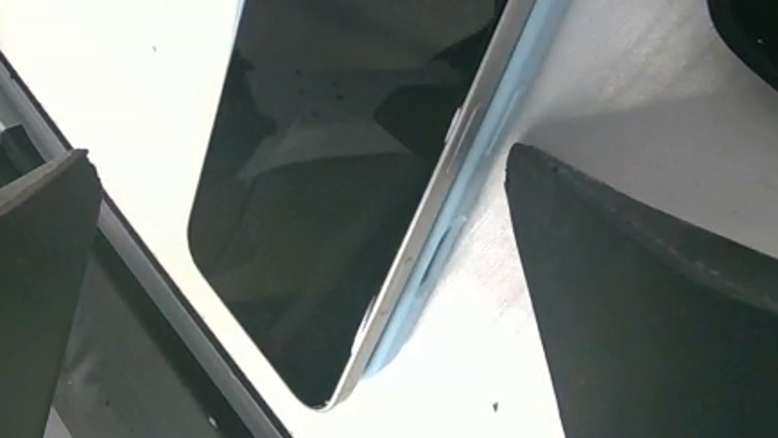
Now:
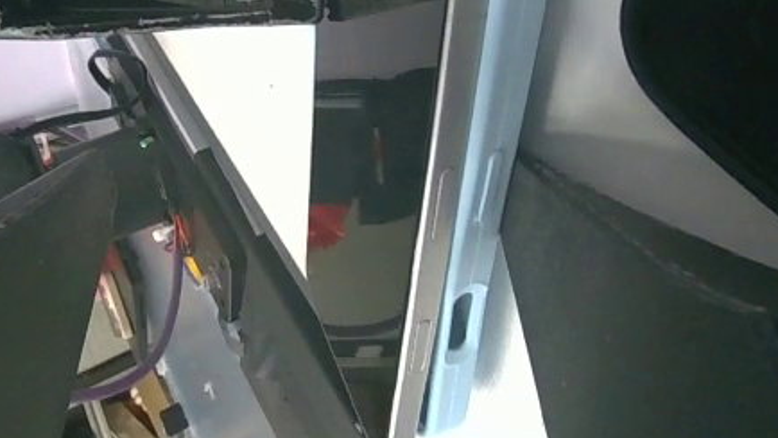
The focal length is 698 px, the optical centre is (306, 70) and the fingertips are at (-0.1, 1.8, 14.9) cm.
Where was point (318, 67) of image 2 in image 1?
[242, 23]
